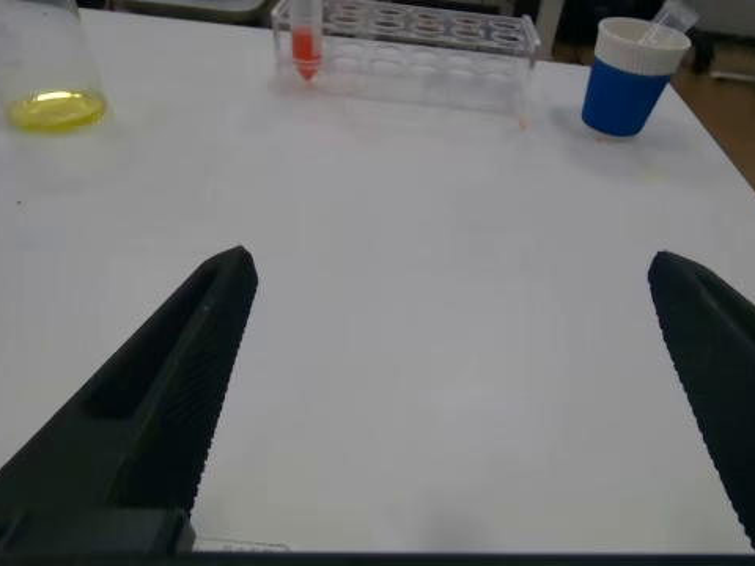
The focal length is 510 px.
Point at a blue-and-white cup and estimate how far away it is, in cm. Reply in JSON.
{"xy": [633, 69], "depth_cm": 43.1}
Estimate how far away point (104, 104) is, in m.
0.430
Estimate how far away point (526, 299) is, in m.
0.326
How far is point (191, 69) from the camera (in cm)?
51.6
